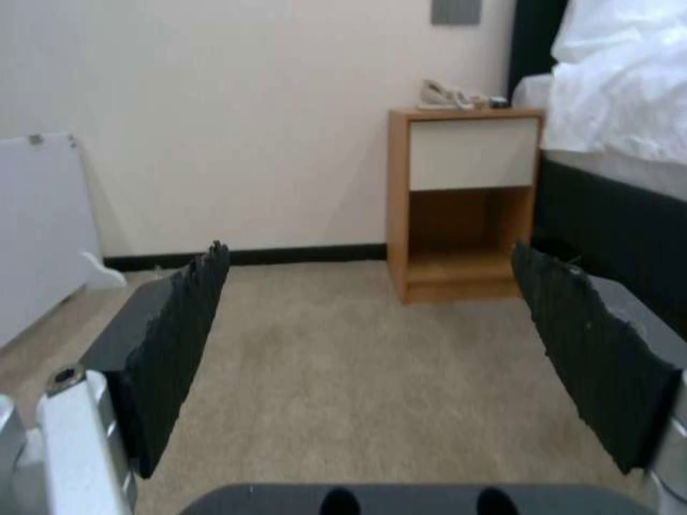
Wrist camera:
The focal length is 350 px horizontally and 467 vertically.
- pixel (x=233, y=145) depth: 121.1 centimetres.
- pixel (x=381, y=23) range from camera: 113.8 centimetres.
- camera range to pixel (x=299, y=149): 122.5 centimetres.
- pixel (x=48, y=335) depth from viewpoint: 98.1 centimetres.
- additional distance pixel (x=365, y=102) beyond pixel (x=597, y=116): 45.0 centimetres.
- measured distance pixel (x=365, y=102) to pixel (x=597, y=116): 67.3 centimetres.
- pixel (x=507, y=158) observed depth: 95.2 centimetres.
